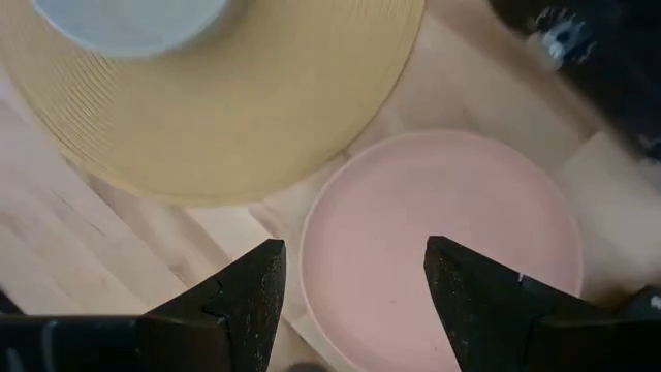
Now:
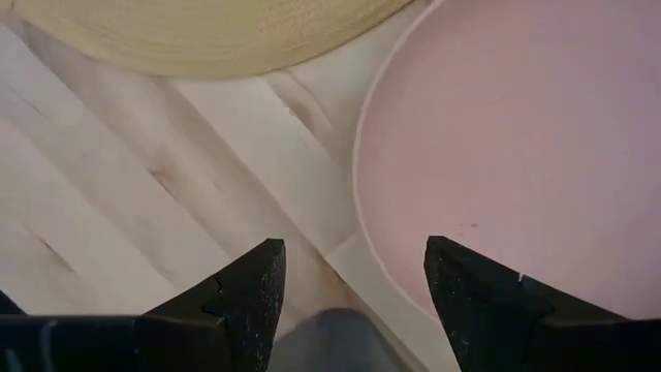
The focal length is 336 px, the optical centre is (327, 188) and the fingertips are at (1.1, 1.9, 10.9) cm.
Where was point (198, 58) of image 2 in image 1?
[202, 194]
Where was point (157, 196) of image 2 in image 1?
[173, 284]
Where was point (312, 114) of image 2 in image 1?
[277, 228]
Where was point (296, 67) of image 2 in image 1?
[266, 198]
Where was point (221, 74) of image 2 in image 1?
[217, 204]
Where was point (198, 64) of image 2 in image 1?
[202, 198]
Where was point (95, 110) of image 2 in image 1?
[134, 228]
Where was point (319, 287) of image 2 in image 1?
[289, 347]
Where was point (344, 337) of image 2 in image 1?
out of view
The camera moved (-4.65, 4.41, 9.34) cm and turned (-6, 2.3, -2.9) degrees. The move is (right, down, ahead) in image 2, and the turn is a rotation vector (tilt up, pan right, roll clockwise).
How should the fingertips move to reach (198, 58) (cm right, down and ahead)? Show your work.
In image 1: (202, 194)
Lens distortion: small
Corrected for the turn = (202, 194) rotated by (6, -2.3, 2.9) degrees = (187, 152)
Shift in y = 152 - 58 = 94 px
Pixels from centre = 152 - 188 = -36 px
Depth = (focal length * move down - pixels from centre * move ahead) / shift = (336 * 4.41 - (-36) * 9.34) / 94 = (1481.76 - (-336.24)) / 94 = 1818 / 94 = 19.3 cm
Right of the camera = (x - centre x) * depth / focal length = (198 - 327) * 19.3 / 336 = -7.4 cm
Down from the camera = (y - centre y) * depth / focal length = (58 - 188) * 19.3 / 336 = -7.5 cm
From the fingertips = (right, down, depth) - fingertips = (-7.4, -7.5, 19.3) - (1.1, 1.9, 10.9) = (-8.5, -9.4, 8.4) cm
Between the fingers? no
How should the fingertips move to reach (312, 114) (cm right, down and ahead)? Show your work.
In image 1: (277, 228)
Lens distortion: small
Corrected for the turn = (277, 228) rotated by (6, -2.3, 2.9) degrees = (262, 190)
Shift in y = 190 - 114 = 76 px
Pixels from centre = 190 - 188 = 2 px
Depth = (focal length * move down - pixels from centre * move ahead) / shift = (336 * 4.41 - 2 * 9.34) / 76 = (1481.76 - 18.68) / 76 = 1463.08 / 76 = 19.3 cm
Right of the camera = (x - centre x) * depth / focal length = (312 - 327) * 19.3 / 336 = -0.9 cm
Down from the camera = (y - centre y) * depth / focal length = (114 - 188) * 19.3 / 336 = -4.3 cm
From the fingertips = (right, down, depth) - fingertips = (-0.9, -4.3, 19.3) - (1.1, 1.9, 10.9) = (-2.0, -6.2, 8.4) cm
Between the fingers? no
